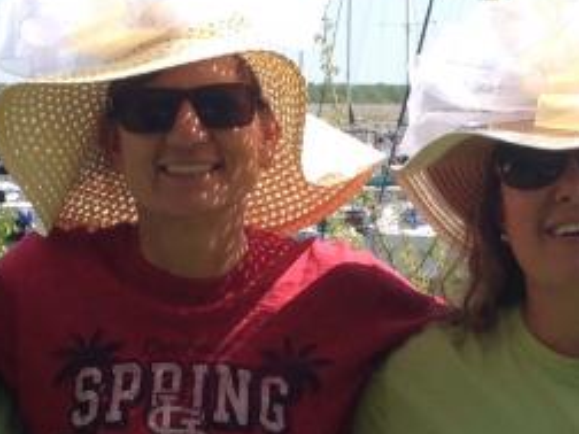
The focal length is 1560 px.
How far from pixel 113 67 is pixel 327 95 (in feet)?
10.6

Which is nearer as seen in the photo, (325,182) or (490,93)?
(490,93)

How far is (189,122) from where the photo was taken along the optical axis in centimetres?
299

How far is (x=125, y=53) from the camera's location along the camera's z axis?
3.07m

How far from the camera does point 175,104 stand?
9.85 ft

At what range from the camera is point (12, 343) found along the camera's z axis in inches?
120

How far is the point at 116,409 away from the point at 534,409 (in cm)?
78

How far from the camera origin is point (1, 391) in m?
3.00

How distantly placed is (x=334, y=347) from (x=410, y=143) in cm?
43

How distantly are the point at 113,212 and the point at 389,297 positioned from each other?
2.24 ft

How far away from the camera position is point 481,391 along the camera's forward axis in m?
2.77

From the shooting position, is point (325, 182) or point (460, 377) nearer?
point (460, 377)

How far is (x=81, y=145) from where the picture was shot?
3.49 meters

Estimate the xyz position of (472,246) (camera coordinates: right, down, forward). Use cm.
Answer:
(35, 6, 304)

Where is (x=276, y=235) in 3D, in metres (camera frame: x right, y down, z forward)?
(-0.03, 0.04, 3.26)

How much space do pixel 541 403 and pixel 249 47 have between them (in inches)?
34.6

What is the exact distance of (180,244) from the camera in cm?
301

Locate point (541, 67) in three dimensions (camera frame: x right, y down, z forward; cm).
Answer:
(45, -27, 288)

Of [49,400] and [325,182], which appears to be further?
[325,182]

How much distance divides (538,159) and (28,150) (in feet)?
4.02

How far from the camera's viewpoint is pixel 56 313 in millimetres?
3042
